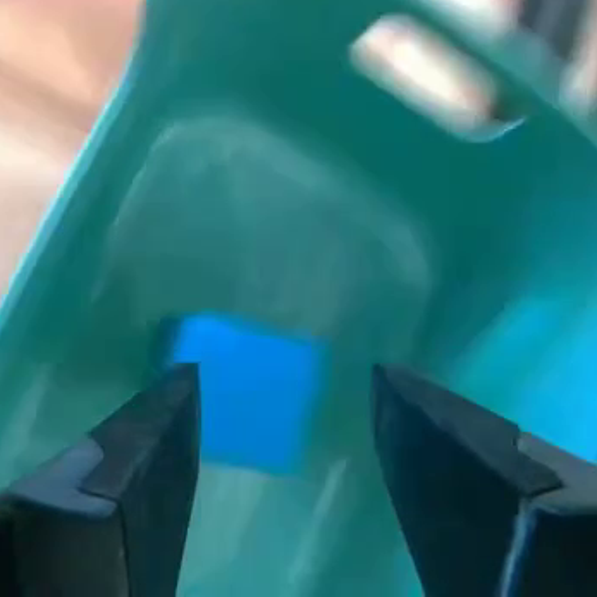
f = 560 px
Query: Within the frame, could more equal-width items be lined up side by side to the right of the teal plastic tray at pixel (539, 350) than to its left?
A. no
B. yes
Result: A.
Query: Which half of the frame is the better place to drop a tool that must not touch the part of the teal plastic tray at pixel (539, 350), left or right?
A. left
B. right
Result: A.
